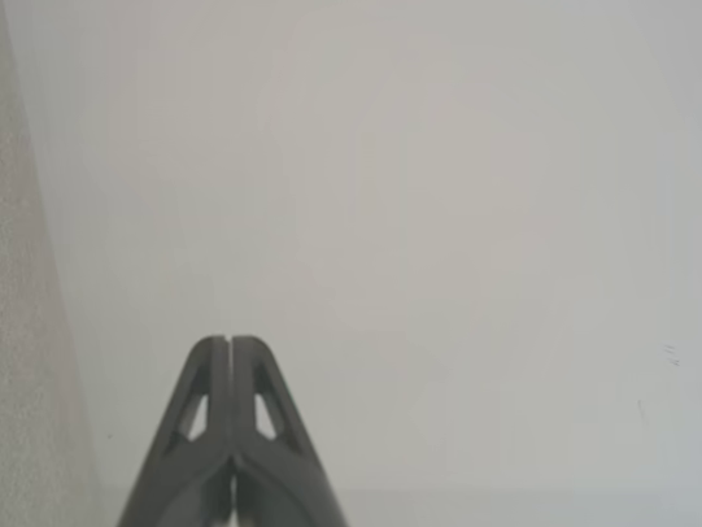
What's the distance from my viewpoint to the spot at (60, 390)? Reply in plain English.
It's 40.2 centimeters away.
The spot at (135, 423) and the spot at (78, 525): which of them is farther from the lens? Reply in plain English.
The spot at (135, 423) is the farther one.
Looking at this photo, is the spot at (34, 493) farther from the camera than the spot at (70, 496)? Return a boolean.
false
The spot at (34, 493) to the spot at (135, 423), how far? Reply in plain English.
Straight line: 43.0 centimeters.
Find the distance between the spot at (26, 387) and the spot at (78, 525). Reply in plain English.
Just about 15.8 centimeters.
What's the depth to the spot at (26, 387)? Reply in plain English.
Depth: 33.0 centimeters.
